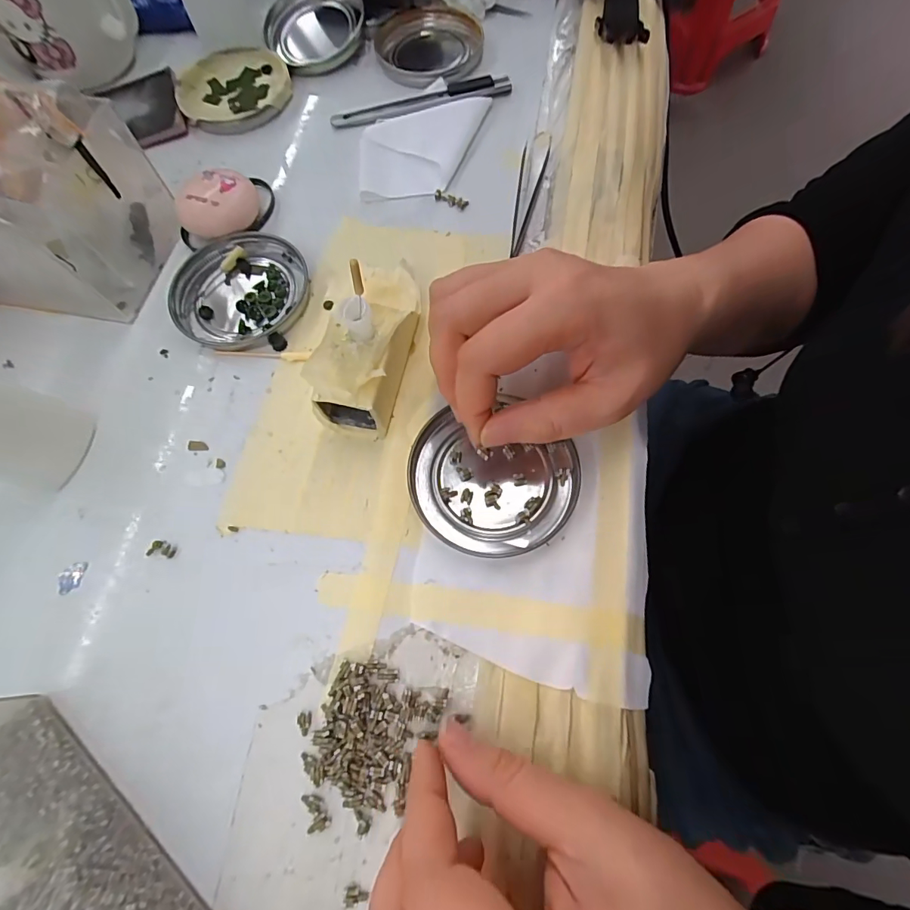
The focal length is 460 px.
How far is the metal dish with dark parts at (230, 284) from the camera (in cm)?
26.7
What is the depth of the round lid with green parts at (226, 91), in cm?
33.2
